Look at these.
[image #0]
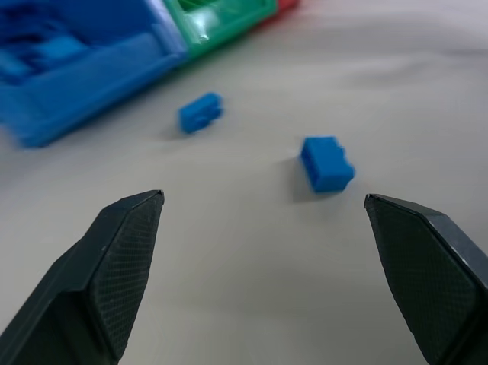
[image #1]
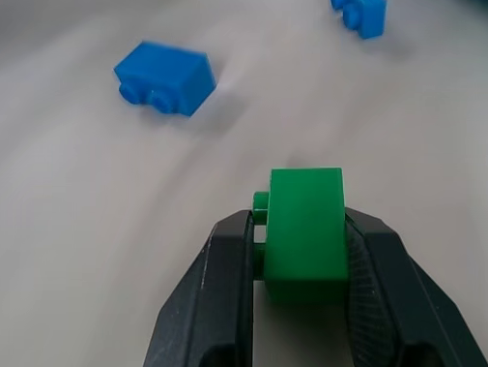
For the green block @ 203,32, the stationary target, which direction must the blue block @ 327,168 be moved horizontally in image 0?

Left

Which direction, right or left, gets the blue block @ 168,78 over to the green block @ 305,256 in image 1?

Right

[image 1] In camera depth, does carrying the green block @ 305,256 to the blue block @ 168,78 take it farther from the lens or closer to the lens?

Farther

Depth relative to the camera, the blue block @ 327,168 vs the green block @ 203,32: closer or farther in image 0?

Closer

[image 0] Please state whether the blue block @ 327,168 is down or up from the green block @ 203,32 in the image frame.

Down

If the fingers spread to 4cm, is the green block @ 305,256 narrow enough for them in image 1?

Yes

